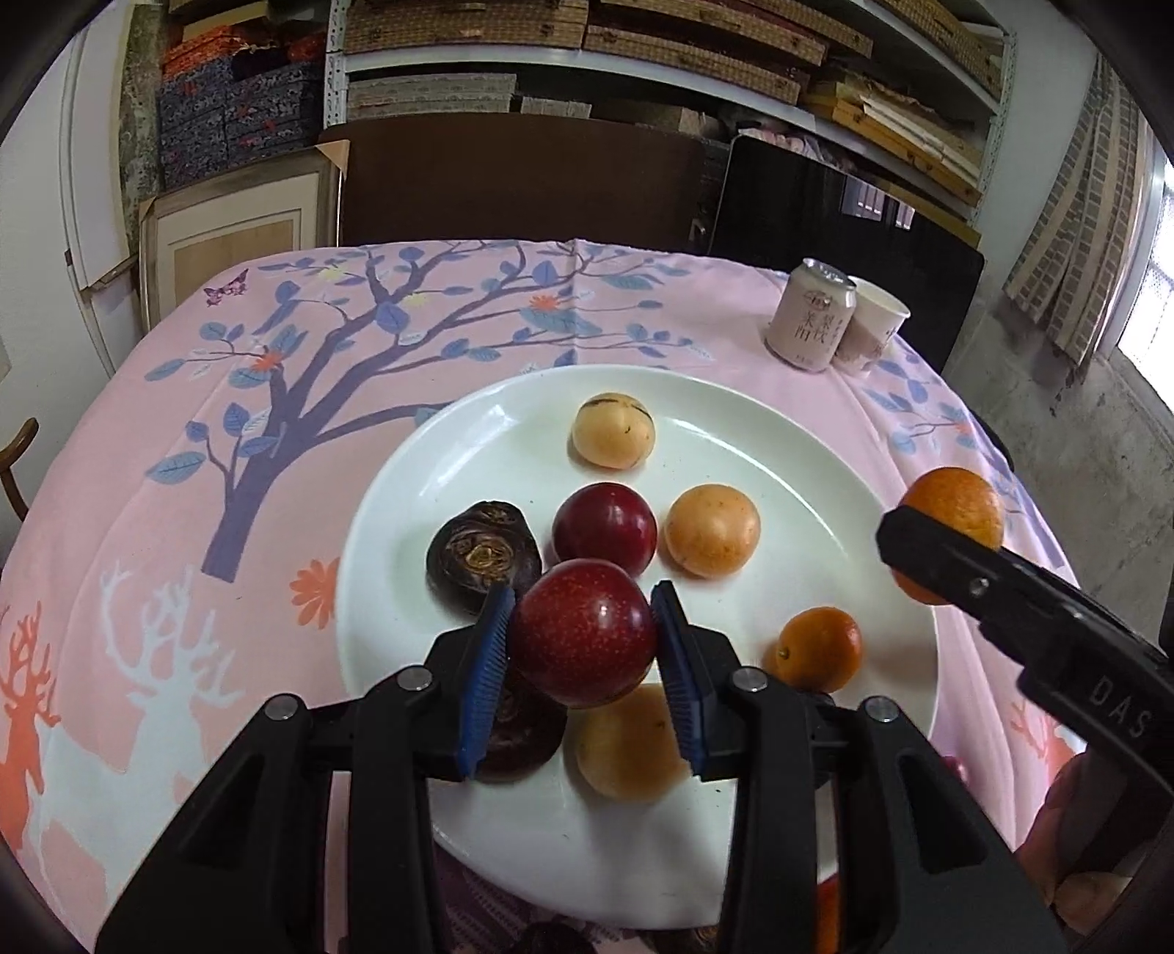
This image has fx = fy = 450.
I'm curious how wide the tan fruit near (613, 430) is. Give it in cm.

4.1 cm

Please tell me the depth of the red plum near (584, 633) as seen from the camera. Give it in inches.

3.8 in

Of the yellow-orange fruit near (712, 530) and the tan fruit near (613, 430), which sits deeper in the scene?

the tan fruit

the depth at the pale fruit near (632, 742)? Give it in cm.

11.1 cm

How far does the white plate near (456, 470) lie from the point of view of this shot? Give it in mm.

195 mm

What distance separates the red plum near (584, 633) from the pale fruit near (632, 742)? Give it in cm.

4.5 cm

